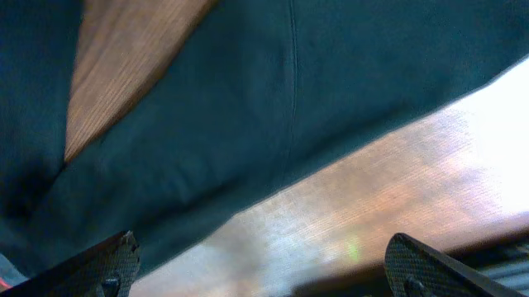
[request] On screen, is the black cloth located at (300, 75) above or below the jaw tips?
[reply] Above
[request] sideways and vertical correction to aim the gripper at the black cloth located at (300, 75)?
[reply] Right: 2.5 cm, up: 4.1 cm
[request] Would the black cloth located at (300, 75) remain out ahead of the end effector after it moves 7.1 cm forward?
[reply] Yes
